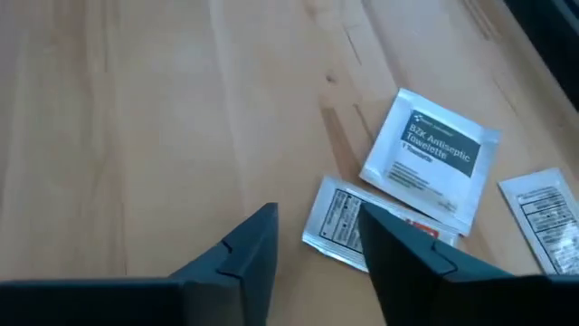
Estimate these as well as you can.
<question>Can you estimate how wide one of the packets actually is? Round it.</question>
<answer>5 cm.</answer>
